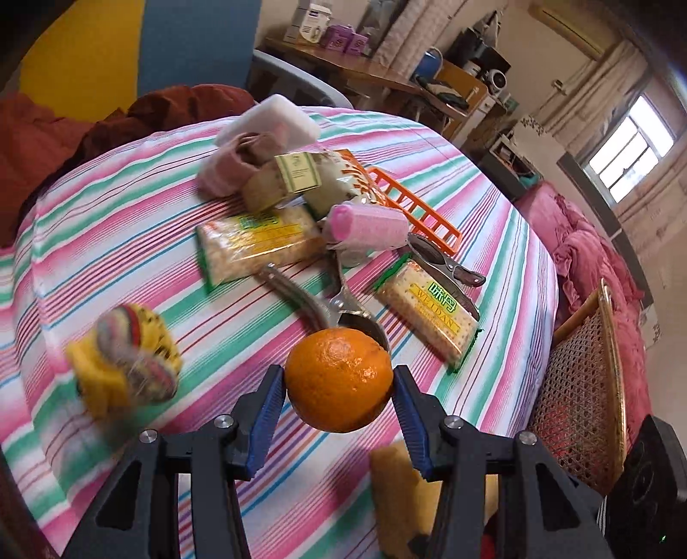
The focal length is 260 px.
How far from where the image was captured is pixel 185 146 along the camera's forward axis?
22.7 centimetres

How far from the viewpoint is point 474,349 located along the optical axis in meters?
0.237

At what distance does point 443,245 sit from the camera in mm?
264

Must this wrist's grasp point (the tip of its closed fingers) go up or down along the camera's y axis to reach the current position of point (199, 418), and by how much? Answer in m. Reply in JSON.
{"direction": "down", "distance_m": 0.035}

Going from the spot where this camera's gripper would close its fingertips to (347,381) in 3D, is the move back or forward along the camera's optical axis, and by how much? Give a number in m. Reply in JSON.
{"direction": "back", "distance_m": 0.028}

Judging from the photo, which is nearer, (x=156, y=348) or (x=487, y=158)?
(x=156, y=348)

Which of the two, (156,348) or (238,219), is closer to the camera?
(156,348)

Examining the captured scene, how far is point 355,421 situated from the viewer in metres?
0.103

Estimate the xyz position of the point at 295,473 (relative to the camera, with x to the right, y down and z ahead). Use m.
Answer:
(-0.026, 0.105, 0.135)

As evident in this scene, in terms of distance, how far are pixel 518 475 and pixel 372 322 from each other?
0.142 meters

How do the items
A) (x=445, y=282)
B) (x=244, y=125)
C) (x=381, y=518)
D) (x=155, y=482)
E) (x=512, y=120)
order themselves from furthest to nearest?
(x=512, y=120) > (x=445, y=282) > (x=244, y=125) > (x=381, y=518) > (x=155, y=482)

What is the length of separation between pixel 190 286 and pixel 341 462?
15.8 cm

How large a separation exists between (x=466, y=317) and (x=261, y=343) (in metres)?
0.179

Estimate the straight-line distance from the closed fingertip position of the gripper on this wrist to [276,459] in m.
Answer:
0.071

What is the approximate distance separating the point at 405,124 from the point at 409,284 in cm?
47.9

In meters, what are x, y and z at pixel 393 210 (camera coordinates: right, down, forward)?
(0.046, -0.074, 0.204)

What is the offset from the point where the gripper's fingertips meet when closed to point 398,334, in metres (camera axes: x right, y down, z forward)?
(0.050, -0.007, 0.082)

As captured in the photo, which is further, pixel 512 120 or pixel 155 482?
pixel 512 120

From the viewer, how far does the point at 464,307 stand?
0.790ft

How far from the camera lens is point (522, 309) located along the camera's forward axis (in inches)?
12.29

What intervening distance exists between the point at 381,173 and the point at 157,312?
0.906 ft

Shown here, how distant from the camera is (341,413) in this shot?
0.331 ft

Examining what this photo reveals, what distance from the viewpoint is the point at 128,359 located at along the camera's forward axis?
0.299 ft

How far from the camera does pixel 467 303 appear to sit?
239 mm

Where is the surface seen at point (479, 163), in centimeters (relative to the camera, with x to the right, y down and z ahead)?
(133.7, -129.7, 199.1)

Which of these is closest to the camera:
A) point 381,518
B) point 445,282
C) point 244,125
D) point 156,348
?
point 156,348

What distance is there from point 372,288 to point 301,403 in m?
0.140
